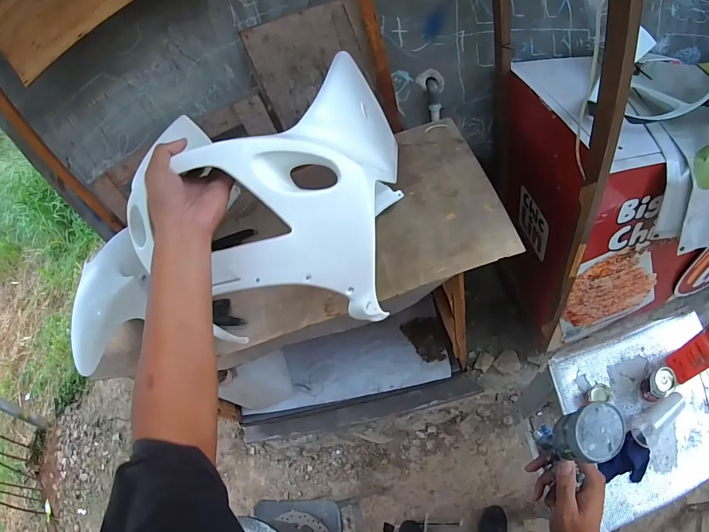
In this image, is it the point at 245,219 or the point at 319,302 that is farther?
the point at 245,219

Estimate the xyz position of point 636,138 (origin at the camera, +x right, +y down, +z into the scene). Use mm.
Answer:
(620, -302, 656)

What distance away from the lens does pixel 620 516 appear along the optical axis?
566 millimetres

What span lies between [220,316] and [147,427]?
586 millimetres

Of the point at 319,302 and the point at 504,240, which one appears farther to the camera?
the point at 319,302

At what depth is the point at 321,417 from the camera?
5.019 ft

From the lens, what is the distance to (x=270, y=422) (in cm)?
160.8

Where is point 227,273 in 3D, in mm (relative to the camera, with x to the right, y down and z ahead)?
(-167, 9, 483)

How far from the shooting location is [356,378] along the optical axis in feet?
4.882

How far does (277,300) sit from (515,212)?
87.4 centimetres

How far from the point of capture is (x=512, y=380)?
1.447m

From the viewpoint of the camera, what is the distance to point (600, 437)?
0.920ft

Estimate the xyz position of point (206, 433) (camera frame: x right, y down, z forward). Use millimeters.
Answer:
(-174, 187, 387)

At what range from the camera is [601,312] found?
111.1 cm

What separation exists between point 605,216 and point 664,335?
0.389 metres

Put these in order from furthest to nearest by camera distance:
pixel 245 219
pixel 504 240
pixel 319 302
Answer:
pixel 245 219
pixel 319 302
pixel 504 240

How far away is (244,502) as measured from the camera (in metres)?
1.459

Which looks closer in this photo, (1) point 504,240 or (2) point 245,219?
(1) point 504,240

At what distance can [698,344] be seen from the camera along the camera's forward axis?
1.956ft

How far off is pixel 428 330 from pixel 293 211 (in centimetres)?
111.9

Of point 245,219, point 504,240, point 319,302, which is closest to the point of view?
point 504,240

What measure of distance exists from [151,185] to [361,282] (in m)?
0.330

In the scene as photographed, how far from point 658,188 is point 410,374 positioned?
108.3 cm
